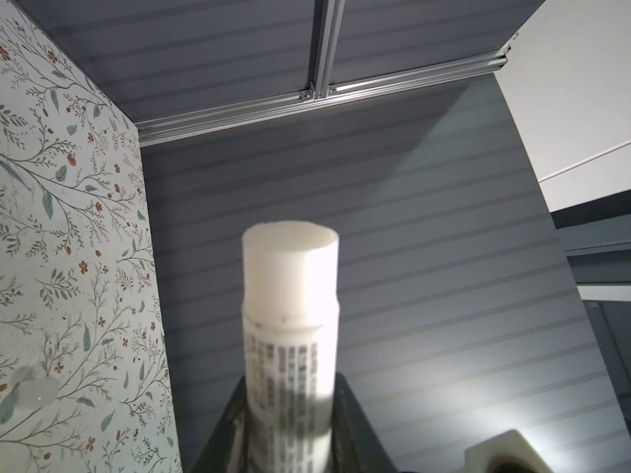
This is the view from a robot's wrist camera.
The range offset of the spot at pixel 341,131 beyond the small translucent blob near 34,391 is 44.4 cm.
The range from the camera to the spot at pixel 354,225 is 66.2 cm.
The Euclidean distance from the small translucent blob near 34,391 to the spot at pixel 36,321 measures 6.6 cm.
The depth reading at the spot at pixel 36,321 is 27.2 cm.
